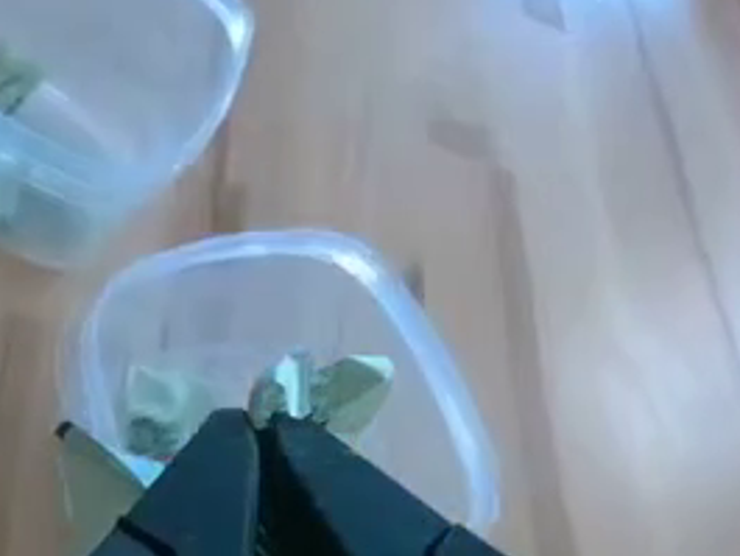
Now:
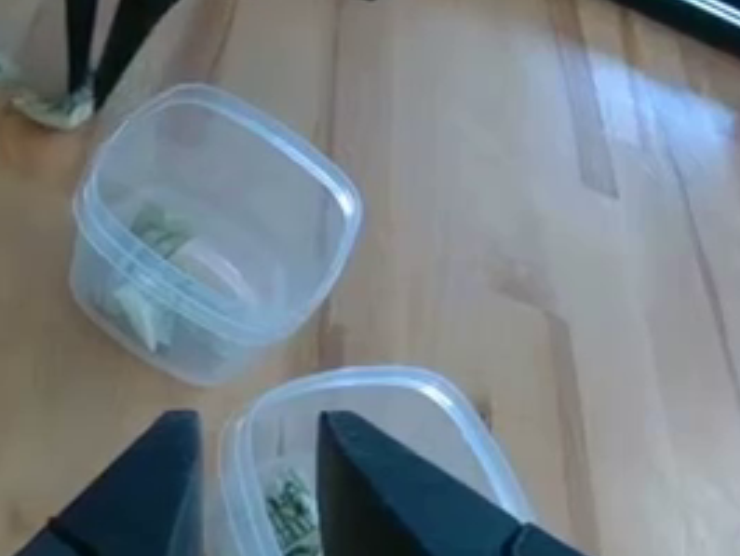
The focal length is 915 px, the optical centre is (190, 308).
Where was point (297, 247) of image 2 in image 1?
[179, 87]
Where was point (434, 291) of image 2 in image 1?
[354, 143]
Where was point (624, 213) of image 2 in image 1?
[572, 48]
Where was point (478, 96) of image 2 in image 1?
out of view
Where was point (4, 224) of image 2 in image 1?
out of view
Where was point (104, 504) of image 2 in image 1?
on the gripper
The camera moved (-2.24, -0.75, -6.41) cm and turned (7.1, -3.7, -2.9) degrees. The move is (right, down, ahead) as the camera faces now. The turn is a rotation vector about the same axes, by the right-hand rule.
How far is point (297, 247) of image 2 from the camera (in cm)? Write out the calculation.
Match in image 1: (179, 87)
Lens distortion: small
With the camera's turn undone = (179, 87) rotated by (-7.1, 3.7, 2.9) degrees = (246, 205)
Parallax in x = 246 - 297 = -51 px
Pixels from centre = 246 - 190 = 56 px
Depth = (focal length * move right - pixels from centre * move ahead) / parallax = (915 * (-2.24) - 56 * (-6.41)) / (-51) = (-2049.6 - (-358.96)) / (-51) = -1690.64 / (-51) = 33.1 cm
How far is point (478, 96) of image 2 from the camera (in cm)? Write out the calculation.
Match in image 1: out of view, so can't triangulate
Depth by eye ≈ 47.7 cm
